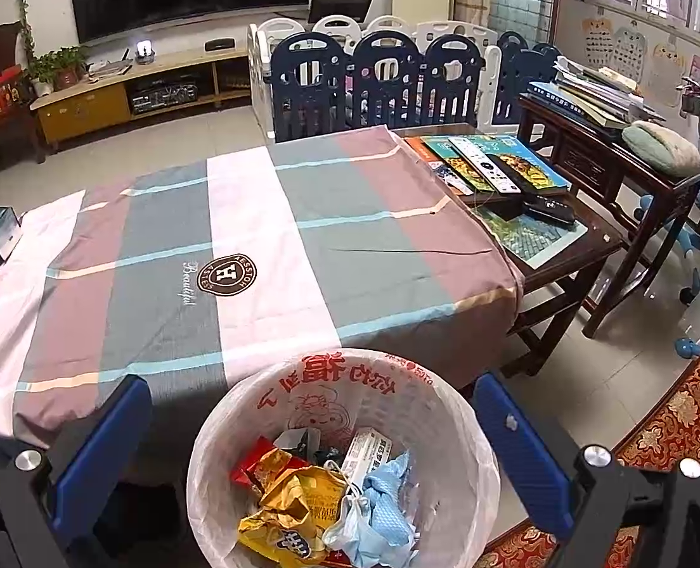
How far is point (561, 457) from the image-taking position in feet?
0.254

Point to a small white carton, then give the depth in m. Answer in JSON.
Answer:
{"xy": [366, 447], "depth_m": 0.444}

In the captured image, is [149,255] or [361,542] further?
[149,255]

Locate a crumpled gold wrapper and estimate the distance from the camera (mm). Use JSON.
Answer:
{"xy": [286, 513], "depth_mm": 340}

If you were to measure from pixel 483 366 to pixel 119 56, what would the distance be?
2.866 metres

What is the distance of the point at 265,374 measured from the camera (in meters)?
0.386

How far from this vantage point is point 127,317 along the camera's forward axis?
440 millimetres

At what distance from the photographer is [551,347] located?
2.839ft

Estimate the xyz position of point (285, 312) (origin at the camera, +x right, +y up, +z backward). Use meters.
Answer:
(-0.078, -0.034, -0.463)

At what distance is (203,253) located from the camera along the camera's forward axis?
0.536 metres

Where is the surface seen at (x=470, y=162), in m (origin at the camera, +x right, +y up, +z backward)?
(0.233, 0.229, -0.697)

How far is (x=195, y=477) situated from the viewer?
0.297 meters

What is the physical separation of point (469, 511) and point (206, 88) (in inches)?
101.81

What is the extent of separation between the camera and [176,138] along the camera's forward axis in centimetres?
198.0

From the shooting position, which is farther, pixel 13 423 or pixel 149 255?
pixel 149 255

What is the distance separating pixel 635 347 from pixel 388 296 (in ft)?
3.397

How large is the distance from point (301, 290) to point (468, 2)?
289.8 cm

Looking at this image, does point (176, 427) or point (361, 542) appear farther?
point (176, 427)

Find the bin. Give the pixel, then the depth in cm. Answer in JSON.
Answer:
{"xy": [473, 488], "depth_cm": 31.6}

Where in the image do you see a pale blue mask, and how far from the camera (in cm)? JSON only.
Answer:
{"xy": [378, 513], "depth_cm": 35.2}

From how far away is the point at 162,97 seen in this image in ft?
6.713

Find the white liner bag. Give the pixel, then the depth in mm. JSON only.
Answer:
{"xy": [359, 374], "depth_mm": 420}
